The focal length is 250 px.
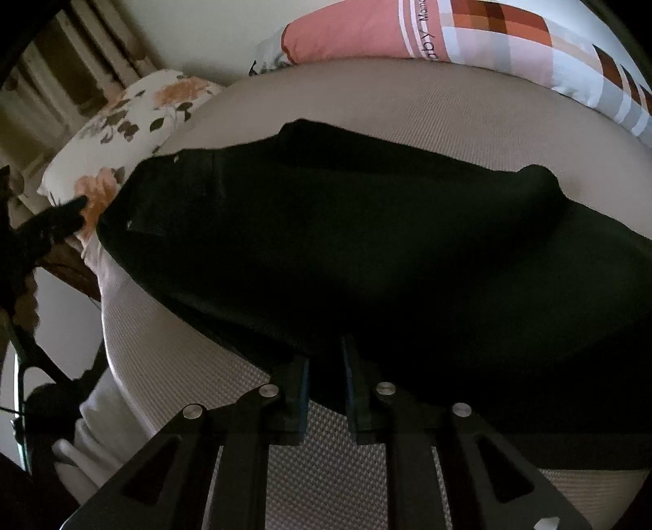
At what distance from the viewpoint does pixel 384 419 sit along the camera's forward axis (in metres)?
0.069

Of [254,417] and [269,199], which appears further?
[269,199]

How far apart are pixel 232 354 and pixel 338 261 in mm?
92

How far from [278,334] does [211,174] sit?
213 millimetres

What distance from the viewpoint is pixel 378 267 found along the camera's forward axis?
14.4 centimetres

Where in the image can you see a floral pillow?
(122, 130)

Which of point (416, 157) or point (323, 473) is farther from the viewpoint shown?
point (416, 157)

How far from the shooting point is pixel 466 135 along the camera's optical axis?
188mm

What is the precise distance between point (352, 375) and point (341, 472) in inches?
2.59

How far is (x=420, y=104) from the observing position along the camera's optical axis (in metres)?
0.232

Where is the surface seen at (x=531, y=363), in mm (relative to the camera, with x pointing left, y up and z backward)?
(-115, -47, -99)

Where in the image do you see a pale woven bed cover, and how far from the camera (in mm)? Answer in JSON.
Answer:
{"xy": [407, 106], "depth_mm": 235}

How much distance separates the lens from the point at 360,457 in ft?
0.344

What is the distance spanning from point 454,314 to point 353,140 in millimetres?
173

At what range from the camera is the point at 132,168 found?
44.7 cm

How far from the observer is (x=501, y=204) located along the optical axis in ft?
0.446

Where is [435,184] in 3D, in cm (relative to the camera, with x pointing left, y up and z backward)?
(-8.0, 6.7, -16.1)

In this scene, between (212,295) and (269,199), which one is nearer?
(212,295)

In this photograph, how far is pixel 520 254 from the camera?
125 millimetres
